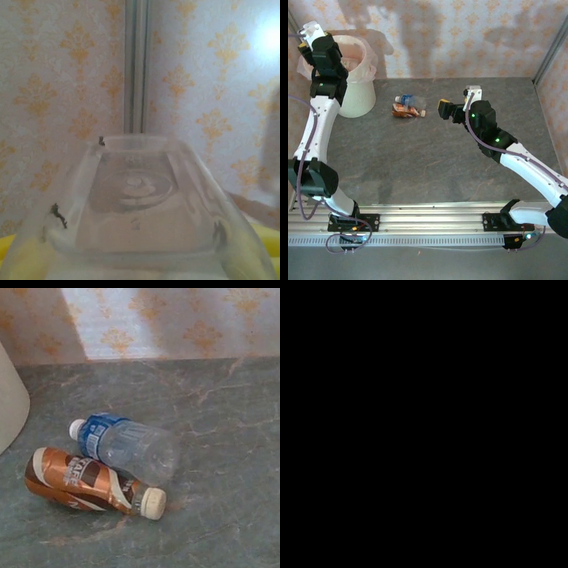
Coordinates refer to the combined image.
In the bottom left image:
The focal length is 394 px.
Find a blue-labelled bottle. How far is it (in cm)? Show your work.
Location: (128, 444)
Opposite edges: (113, 469), (134, 421)
Span in the image = √((134 - 113)² + (469 - 421)²) = 52 px
Real span ≈ 6.1 cm
Distance from the camera = focal length × real span / span in the image = 394 × 6.1 / 52 = 46.2 cm
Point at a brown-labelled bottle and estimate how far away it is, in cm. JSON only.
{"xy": [87, 481], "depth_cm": 43.0}
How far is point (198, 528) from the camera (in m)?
0.41
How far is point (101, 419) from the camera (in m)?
0.48
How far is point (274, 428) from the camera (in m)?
0.47
